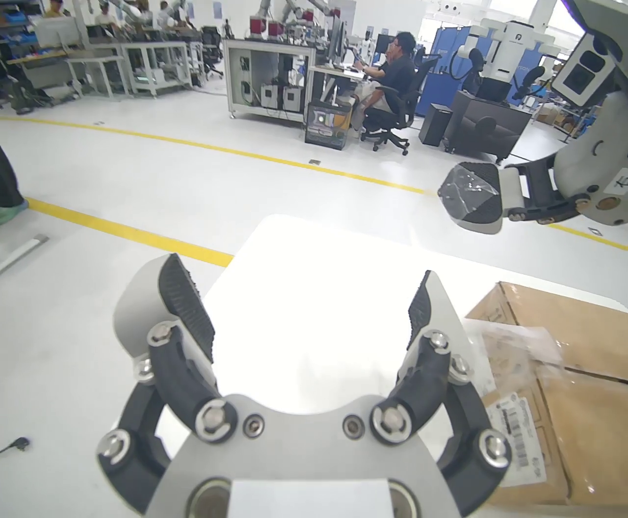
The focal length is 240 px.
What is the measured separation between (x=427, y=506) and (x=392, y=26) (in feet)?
21.48

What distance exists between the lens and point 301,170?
7.356 ft

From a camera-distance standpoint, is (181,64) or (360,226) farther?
(181,64)

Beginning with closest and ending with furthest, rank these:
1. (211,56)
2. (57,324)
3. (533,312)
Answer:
(533,312)
(57,324)
(211,56)

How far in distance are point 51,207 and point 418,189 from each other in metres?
2.94

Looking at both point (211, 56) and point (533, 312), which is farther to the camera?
point (211, 56)

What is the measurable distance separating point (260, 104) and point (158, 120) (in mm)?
1322

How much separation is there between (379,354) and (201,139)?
2941 mm

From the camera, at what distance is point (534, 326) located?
0.26 metres

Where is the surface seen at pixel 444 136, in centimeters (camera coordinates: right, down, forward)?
(194.7, -175.8, 317.4)

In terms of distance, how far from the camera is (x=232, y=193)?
1845 mm

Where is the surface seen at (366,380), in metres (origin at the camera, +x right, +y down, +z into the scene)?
(0.096, 0.186, 0.362)

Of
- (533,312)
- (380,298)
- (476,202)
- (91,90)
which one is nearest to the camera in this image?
(476,202)

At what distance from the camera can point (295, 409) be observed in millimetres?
324

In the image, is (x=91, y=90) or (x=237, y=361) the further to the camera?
(x=91, y=90)

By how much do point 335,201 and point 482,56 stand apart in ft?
9.11

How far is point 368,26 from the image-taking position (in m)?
4.39

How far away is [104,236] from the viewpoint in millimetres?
1349

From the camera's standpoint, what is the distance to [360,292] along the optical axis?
48.8 cm

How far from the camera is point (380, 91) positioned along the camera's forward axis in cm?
258.0

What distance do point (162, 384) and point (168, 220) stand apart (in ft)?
5.61

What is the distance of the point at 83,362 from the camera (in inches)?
33.44

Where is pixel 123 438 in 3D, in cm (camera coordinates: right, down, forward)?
(-5.3, 5.2, 6.3)
